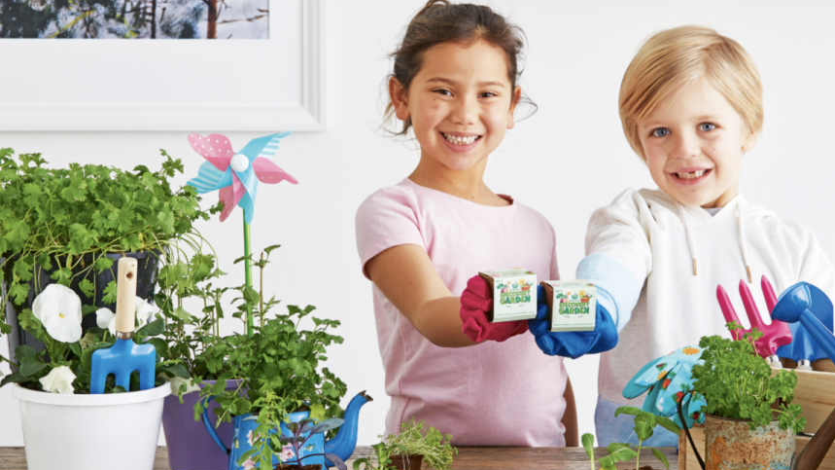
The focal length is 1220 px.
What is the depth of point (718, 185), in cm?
177.3
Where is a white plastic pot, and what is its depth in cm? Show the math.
Location: (90, 446)
Edge pixels: (26, 450), (156, 440)
Size in the image = √((156 - 26)² + (450 - 440)²) = 130 px
Real size ≈ 13.8 cm
Depth = focal length × real size / size in the image = 1220 × 13.8 / 130 = 129.5 cm
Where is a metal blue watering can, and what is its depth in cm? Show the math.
Location: (287, 453)
Edge pixels: (221, 448), (355, 434)
Size in the image = √((355 - 221)² + (448 - 434)²) = 135 px
Real size ≈ 14.8 cm
Depth = focal length × real size / size in the image = 1220 × 14.8 / 135 = 133.7 cm
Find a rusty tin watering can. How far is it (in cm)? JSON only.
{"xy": [769, 454], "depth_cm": 123.0}
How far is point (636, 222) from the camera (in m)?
1.77
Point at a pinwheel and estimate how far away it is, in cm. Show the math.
Location: (238, 180)
Edge pixels: (226, 137), (252, 332)
Size in the image = √((252 - 226)² + (332 - 137)²) = 197 px
Real size ≈ 25.9 cm
Depth = focal length × real size / size in the image = 1220 × 25.9 / 197 = 160.4 cm
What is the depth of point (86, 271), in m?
1.34
